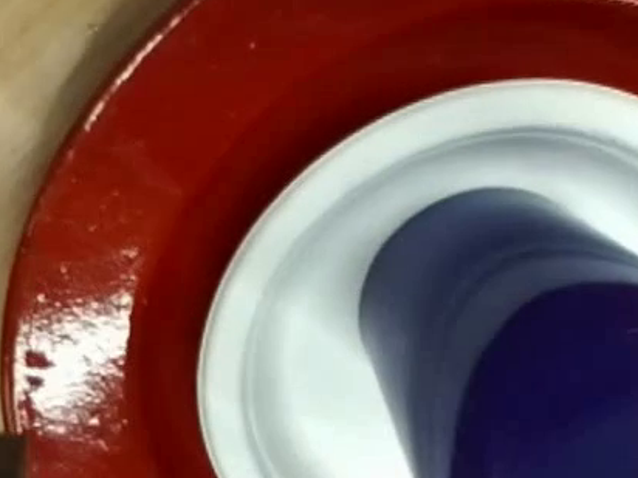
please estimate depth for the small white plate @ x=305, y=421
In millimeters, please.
Looks like 310 mm.
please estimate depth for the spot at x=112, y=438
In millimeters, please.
Looks like 290 mm.
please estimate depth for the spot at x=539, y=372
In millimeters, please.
Looks like 215 mm.
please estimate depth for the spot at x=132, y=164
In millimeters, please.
Looks like 263 mm.
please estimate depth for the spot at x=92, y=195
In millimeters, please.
Looks like 262 mm.
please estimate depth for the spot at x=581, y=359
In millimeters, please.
Looks like 211 mm.
